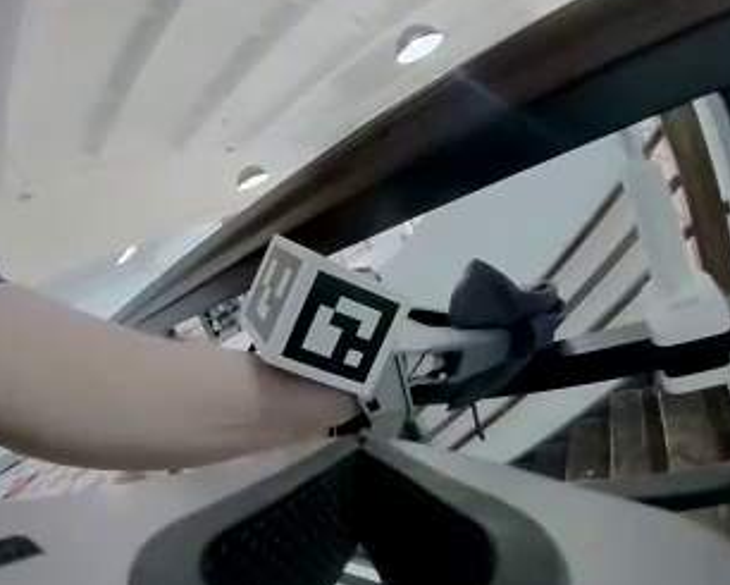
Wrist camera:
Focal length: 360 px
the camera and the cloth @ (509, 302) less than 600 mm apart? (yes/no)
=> yes
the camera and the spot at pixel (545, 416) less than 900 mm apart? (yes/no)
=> no
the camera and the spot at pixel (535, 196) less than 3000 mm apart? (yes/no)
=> yes
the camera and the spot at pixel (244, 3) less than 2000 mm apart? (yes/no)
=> no
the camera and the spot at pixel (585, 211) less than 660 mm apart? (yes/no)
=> no
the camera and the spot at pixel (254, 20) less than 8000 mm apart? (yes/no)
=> yes
